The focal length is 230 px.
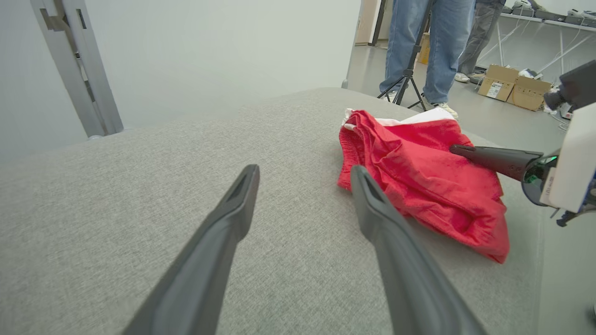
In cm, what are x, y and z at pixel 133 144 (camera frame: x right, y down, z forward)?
(-20.8, -1.8, 27.8)

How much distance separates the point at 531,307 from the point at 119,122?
2.514 ft

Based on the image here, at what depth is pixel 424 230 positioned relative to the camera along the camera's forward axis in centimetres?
21.6

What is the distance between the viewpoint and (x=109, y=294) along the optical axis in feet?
0.440

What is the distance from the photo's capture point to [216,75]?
0.666 meters

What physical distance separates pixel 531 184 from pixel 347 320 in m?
0.201

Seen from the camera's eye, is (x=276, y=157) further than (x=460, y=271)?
Yes

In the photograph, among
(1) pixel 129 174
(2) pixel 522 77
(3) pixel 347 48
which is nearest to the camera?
(1) pixel 129 174

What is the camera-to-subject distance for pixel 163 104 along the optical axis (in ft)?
1.960

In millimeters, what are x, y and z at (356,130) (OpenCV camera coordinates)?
(63, -31, 250)

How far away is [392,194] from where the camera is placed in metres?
0.197

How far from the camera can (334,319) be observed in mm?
143

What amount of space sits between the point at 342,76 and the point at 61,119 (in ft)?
3.393

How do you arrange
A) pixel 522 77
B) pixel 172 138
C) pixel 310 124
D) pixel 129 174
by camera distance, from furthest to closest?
pixel 522 77
pixel 310 124
pixel 172 138
pixel 129 174

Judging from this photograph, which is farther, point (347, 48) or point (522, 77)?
point (522, 77)

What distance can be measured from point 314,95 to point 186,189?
376 millimetres

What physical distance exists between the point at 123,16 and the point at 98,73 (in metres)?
0.133

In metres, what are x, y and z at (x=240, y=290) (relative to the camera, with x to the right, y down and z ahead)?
(-0.039, 0.087, 0.148)

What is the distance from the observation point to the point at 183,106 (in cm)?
63.6

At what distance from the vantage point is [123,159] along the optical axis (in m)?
0.246

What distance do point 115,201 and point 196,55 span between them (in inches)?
20.78

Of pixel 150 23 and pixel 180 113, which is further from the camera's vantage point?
pixel 180 113

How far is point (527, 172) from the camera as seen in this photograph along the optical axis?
0.648 ft
